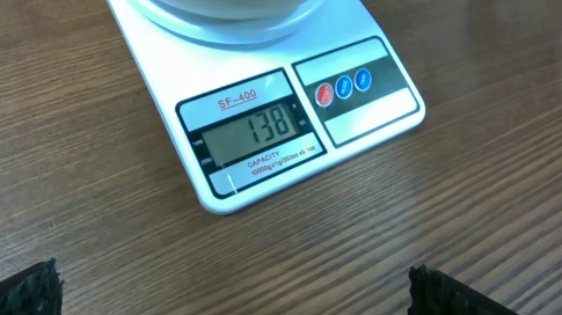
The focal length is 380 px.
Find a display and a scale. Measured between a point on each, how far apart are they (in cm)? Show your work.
Display: at (255, 131), depth ≈ 20.1 cm
Scale: at (283, 93), depth ≈ 21.1 cm
Difference across the image ≈ 2.7 cm
Depth difference = 21.1 - 20.1 = 1.0 cm
Total distance = √(difference across the image² + depth difference²) = √(2.7² + 1.0²) = 2.9 cm
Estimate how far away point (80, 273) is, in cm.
17.7
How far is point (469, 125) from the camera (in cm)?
25.5
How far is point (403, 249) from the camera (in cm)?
21.1
